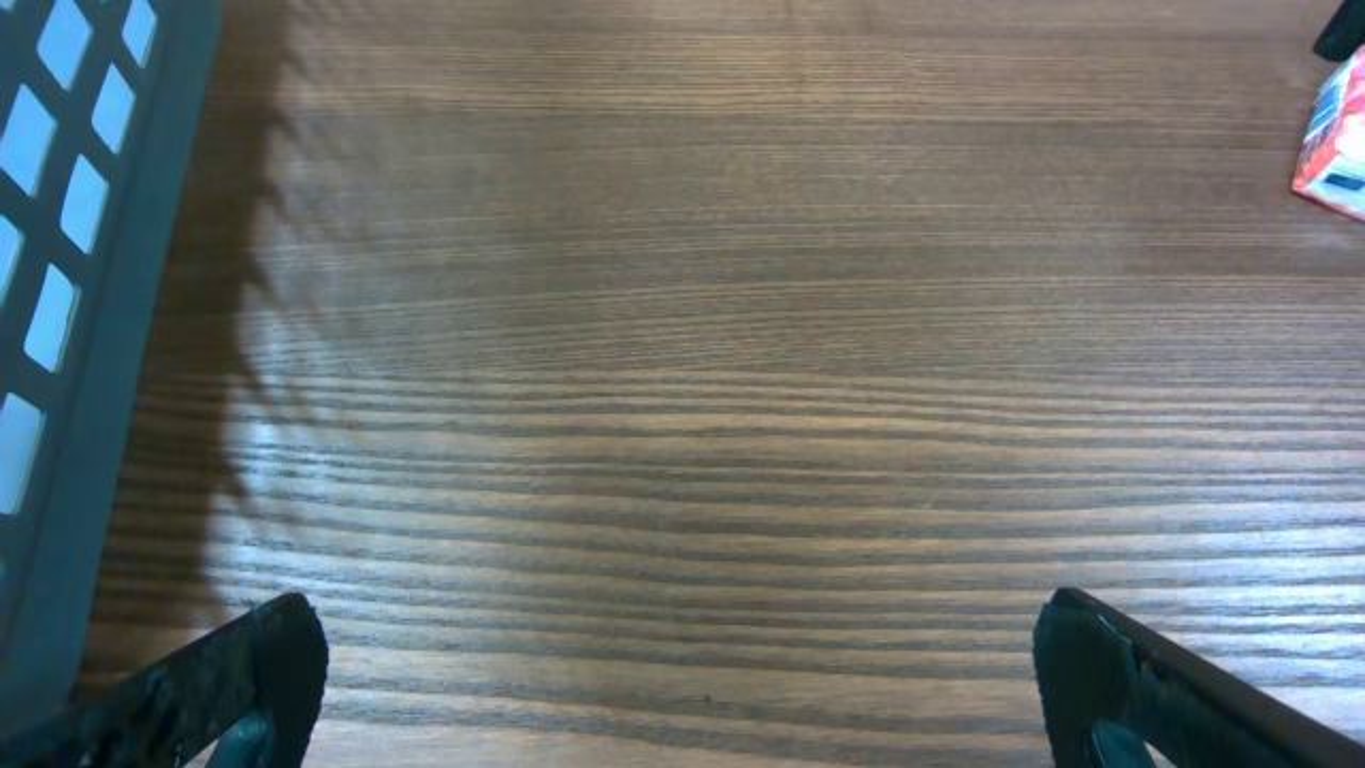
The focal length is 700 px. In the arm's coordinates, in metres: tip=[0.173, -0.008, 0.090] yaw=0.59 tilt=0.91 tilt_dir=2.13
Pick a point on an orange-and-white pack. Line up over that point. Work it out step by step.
Orange-and-white pack: at (1329, 178)
Where the gripper would land: (665, 678)
Error right in the picture ≈ 0.256 m
Error up in the picture ≈ 0.181 m
Picture right, in the arm's axes = (cos(yaw), sin(yaw)) = (cos(0.59), sin(0.59)) = (0.831, 0.556)
Picture up, in the arm's axes = (-sin(yaw), cos(yaw)) = (-0.556, 0.831)
Move = error right × picture right + error up × picture up = 0.256 × (0.831, 0.556) + 0.181 × (-0.556, 0.831) = (0.112, 0.293) m
Target = tip + move = (0.173, -0.008) + (0.112, 0.293) = (0.285, 0.285) m
Length of the move = √(0.112² + 0.293²) = 0.314 m
Lined up before the move (within 0.02 m)? 0.314 ≥ 0.02, so no
